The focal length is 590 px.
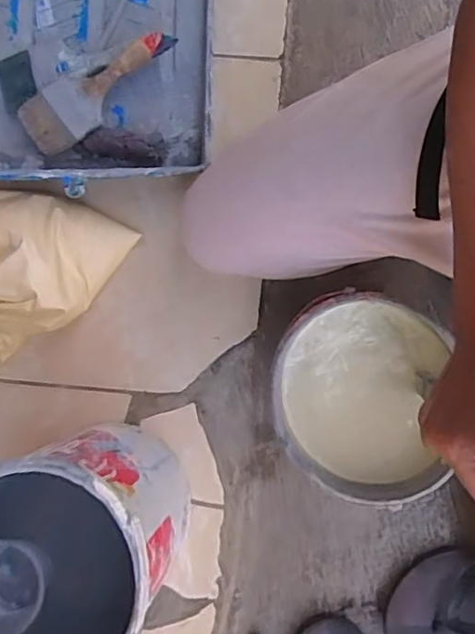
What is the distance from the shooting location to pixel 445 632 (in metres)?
0.67

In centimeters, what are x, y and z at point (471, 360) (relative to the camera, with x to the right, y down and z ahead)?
(15.2, 2.6, 38.0)

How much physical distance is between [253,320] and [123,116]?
270 millimetres

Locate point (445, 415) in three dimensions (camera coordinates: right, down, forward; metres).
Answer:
(0.132, 0.059, 0.378)

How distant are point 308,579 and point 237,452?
0.17m

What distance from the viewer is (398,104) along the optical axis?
0.45m

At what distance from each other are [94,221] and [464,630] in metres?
0.56

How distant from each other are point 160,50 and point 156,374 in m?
0.35

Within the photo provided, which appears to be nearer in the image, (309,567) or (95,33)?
(95,33)

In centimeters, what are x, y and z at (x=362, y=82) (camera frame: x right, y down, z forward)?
(11.0, -20.4, 47.8)

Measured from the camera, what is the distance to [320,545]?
0.71 meters

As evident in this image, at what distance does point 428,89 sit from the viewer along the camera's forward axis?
0.44 m

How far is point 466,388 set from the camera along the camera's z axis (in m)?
0.38

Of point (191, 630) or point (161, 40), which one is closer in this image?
point (161, 40)

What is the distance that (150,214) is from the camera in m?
0.66

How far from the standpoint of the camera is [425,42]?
47.6cm

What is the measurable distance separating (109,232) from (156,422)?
0.678ft

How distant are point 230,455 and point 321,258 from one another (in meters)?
0.24

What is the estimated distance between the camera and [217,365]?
26.16 inches

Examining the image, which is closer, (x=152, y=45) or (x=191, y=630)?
(x=152, y=45)

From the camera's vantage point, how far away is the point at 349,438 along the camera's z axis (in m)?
0.58
